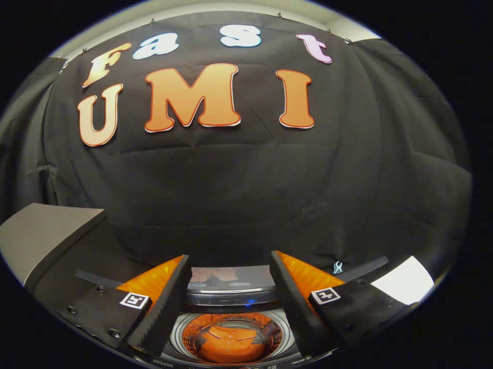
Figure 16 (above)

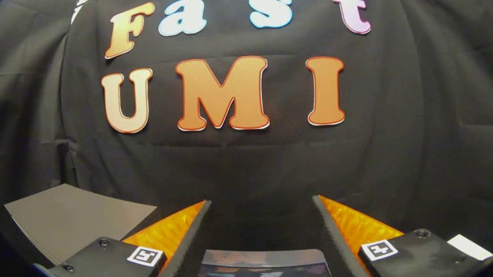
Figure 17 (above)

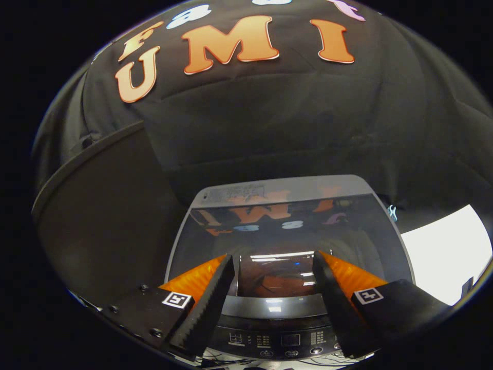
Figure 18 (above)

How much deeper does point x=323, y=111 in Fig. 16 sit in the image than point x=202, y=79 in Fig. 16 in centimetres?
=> about 12.4 cm
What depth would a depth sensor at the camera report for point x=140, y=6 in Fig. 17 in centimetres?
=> about 77.2 cm
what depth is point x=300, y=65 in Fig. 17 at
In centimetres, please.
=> about 78.0 cm
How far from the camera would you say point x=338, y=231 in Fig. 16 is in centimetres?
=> about 89.6 cm
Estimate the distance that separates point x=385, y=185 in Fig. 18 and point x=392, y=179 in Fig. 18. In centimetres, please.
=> about 6.5 cm
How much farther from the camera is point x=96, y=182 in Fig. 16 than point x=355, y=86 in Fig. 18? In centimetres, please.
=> 11.5 cm
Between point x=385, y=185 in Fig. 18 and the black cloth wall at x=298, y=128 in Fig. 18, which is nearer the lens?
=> the black cloth wall at x=298, y=128 in Fig. 18
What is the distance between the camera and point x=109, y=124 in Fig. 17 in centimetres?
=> about 87.7 cm
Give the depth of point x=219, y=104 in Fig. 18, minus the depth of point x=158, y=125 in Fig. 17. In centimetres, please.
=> -24.2 cm
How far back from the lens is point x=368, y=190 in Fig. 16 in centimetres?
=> about 83.0 cm
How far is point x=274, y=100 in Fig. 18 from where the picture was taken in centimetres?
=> about 57.7 cm
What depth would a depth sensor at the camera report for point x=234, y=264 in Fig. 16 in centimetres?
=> about 81.8 cm
